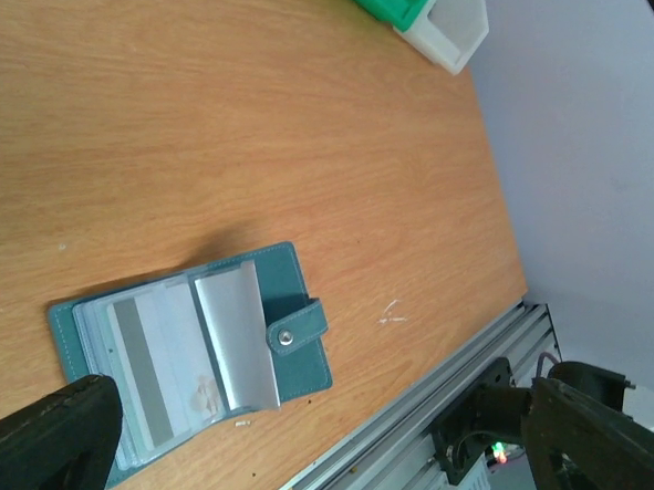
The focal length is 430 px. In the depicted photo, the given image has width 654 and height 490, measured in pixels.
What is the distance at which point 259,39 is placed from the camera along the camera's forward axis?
381 mm

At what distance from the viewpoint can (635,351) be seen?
26.41 inches

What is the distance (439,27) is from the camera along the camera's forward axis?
2.005 feet

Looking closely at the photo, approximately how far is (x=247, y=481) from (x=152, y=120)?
10.13 inches

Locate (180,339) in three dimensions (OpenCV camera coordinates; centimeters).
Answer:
(-9.0, 5.8, 26.5)

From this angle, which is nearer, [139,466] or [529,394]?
[139,466]

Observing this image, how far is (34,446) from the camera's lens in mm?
67

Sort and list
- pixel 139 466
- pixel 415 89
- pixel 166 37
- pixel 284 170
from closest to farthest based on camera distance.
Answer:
pixel 139 466, pixel 166 37, pixel 284 170, pixel 415 89

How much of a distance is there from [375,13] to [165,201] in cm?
36.6

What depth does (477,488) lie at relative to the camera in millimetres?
487

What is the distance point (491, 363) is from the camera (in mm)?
564

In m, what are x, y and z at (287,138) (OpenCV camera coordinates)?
(-0.035, -0.094, 0.383)

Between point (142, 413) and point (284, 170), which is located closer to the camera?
point (142, 413)

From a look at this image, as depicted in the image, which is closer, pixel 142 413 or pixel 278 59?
pixel 142 413

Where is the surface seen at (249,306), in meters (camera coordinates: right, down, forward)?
(-0.049, 0.039, 0.273)

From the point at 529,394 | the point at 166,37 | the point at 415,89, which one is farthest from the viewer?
the point at 415,89

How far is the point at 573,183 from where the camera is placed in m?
0.670

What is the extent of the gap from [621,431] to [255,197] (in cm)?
30.3

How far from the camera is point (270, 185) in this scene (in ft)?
1.177

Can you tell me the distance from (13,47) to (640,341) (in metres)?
0.822

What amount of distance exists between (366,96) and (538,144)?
359mm

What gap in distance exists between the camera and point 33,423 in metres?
0.069

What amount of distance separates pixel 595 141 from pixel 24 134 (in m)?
0.701
